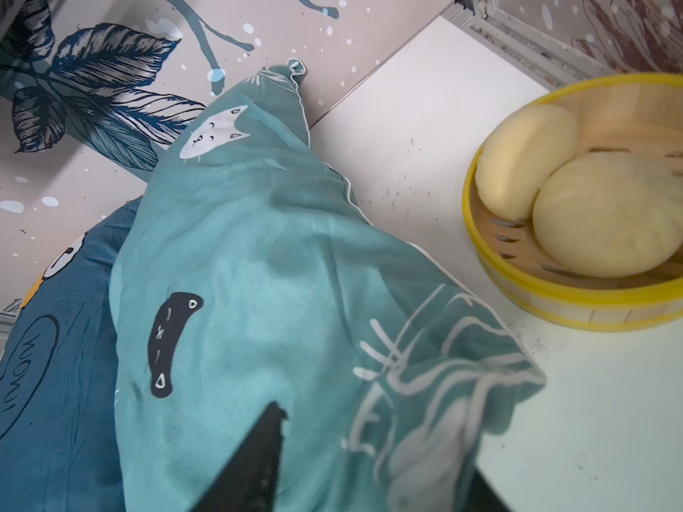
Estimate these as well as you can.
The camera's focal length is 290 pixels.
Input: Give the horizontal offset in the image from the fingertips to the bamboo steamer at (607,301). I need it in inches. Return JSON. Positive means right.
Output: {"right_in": 5.8}
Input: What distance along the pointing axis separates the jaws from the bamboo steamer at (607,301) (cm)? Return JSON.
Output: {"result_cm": 7.3}
